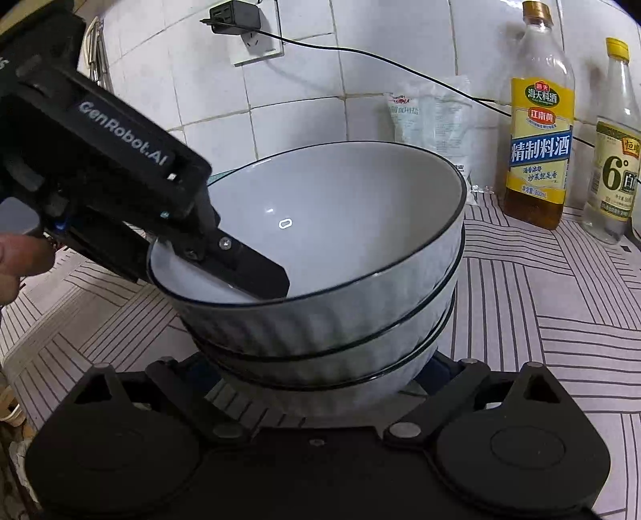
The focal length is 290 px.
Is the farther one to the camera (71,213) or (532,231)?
(532,231)

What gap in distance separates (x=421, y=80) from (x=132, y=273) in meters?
0.351

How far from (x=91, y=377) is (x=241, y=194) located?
4.08 inches

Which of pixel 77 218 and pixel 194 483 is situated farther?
pixel 77 218

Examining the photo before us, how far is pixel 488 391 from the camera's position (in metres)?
0.074

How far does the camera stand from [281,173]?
0.462 ft

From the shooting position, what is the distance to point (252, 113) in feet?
1.302

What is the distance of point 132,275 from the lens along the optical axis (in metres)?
0.144

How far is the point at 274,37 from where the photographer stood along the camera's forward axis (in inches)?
12.12

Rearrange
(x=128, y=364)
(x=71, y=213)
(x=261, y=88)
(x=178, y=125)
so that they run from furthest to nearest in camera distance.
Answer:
1. (x=178, y=125)
2. (x=261, y=88)
3. (x=128, y=364)
4. (x=71, y=213)

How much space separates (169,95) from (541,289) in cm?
59.3

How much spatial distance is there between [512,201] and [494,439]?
32.2 cm

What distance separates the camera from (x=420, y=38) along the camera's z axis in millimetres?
261

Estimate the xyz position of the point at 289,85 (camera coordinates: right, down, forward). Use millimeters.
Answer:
(-39, -266, 354)

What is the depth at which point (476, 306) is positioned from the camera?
18.3 centimetres

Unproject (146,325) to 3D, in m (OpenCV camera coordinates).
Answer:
(-0.132, 0.038, 0.203)

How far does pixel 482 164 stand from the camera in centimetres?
32.6

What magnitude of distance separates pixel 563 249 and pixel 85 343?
0.452m

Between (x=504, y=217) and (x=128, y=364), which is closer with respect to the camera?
(x=128, y=364)

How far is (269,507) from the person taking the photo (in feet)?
0.122

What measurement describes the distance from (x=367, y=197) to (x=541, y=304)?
156 millimetres

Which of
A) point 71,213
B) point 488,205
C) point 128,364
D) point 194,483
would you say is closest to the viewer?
point 194,483

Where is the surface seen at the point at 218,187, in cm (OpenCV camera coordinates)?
(-4.7, -4.2, 13.1)
